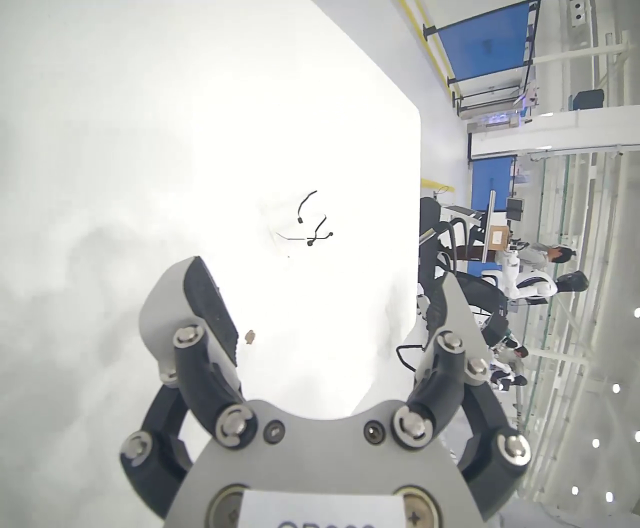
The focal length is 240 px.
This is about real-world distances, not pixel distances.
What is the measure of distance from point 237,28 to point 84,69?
0.417 ft

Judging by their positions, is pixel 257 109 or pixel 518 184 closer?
pixel 257 109

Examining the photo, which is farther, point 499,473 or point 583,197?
point 583,197

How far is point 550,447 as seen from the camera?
13.246 ft

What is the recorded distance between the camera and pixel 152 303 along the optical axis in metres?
0.09

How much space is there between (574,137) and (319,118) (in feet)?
18.56

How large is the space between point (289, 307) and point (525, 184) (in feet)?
19.97

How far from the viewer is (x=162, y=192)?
0.519 ft

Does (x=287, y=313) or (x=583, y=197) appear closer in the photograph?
(x=287, y=313)

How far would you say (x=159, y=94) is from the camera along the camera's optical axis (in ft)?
0.49

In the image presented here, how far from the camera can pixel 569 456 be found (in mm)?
3731

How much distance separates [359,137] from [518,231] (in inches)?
230.96

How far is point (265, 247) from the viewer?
235 mm

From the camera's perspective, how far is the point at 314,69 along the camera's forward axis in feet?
0.88

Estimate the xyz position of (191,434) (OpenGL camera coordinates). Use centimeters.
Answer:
(-10.7, -13.6, -18.2)

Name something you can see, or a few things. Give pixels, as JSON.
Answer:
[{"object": "thin black zip ties", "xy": [321, 223]}]

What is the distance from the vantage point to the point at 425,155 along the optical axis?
290.5cm

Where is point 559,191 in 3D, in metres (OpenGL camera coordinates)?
(4.483, 1.399, -4.299)
